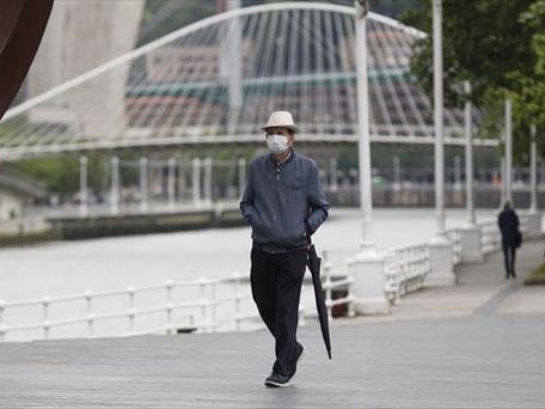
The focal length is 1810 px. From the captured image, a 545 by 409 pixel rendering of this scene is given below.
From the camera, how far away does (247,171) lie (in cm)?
1295

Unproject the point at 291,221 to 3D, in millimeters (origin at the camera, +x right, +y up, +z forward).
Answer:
(135, -126, 13140)

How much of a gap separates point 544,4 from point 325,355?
23.4 meters

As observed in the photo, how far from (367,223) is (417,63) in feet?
71.6

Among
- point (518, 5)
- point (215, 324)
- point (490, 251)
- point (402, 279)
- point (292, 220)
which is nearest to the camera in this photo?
point (292, 220)

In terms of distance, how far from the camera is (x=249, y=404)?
39.1 ft

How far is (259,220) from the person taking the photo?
1315 centimetres

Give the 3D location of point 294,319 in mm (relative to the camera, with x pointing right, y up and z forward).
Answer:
(162, -843, 13218)

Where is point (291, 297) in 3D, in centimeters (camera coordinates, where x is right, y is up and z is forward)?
(14, -68, 1323)

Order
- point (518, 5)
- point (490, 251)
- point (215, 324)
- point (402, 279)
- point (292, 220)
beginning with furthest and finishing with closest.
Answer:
point (490, 251), point (518, 5), point (402, 279), point (215, 324), point (292, 220)

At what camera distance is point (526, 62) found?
47228 mm

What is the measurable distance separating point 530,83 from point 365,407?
30386 mm

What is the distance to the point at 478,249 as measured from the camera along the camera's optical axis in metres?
52.3

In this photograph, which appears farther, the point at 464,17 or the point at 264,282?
the point at 464,17

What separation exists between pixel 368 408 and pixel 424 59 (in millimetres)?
38176

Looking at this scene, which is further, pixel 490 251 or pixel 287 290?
pixel 490 251

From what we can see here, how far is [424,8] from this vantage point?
51236 mm

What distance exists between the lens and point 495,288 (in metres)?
37.2

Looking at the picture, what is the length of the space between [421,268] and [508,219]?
12.5ft

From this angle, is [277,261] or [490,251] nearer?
[277,261]

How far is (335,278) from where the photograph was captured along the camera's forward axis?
55.0 metres

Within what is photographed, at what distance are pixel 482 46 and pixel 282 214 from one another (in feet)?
115

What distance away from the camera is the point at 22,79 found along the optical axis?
1289cm
